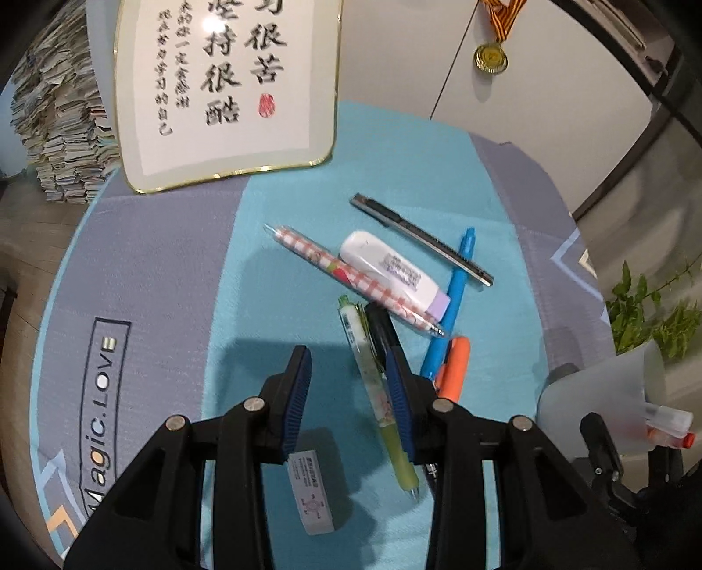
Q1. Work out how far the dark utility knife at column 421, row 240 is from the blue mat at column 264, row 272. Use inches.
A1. 4.4

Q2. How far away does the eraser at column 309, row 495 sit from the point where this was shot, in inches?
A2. 4.1

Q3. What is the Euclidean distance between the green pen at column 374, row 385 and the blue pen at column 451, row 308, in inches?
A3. 2.9

